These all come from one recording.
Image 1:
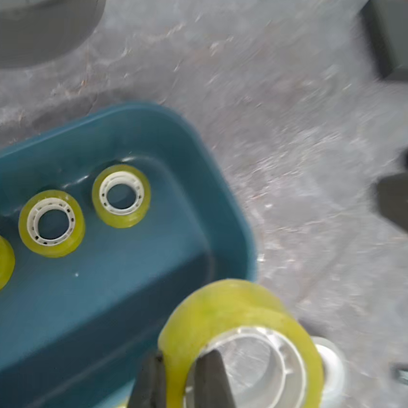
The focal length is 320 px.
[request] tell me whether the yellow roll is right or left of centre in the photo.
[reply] Left
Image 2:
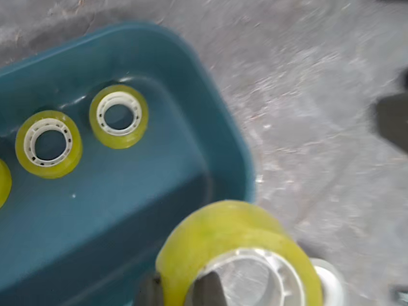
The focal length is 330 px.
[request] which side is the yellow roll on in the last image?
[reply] Left
